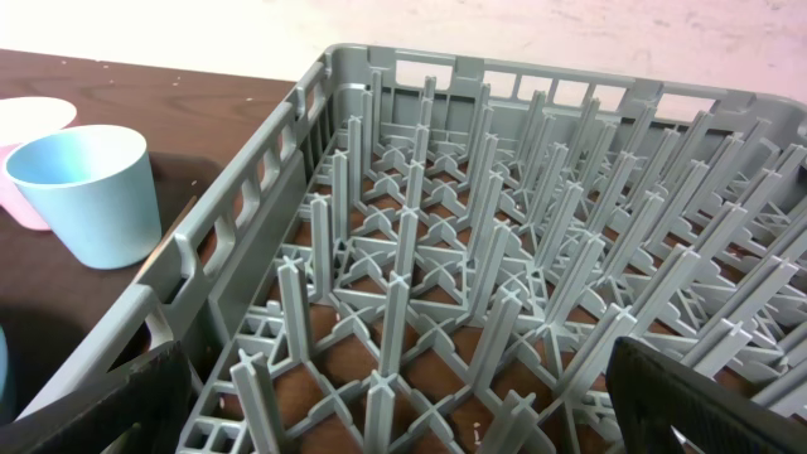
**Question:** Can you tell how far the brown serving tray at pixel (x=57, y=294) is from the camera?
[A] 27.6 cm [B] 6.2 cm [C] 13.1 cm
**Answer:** A

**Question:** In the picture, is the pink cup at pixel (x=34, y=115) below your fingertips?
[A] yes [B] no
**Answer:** B

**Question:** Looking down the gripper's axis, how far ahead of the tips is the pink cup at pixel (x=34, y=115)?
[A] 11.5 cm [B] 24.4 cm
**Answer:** B

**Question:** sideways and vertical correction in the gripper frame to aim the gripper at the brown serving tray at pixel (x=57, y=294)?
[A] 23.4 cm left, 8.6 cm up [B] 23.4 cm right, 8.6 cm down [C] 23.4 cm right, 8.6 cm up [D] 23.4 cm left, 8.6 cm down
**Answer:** D

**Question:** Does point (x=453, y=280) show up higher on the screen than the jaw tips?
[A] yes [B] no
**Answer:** A

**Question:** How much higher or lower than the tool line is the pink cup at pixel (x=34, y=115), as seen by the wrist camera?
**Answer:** 1.8 cm up

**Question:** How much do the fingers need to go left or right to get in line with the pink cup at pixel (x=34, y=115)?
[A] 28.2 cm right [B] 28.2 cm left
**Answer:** B

